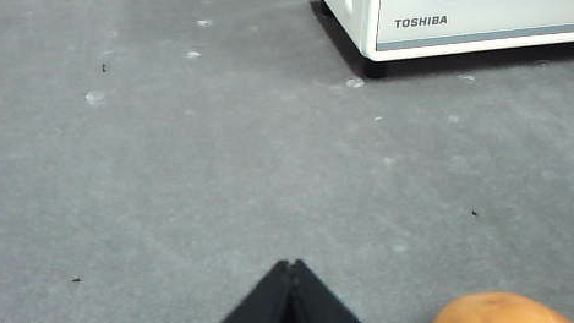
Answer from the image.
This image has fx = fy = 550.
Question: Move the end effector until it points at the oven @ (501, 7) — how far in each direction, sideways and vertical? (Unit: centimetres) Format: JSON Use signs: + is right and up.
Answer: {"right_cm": 15.8, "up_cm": 3.6}

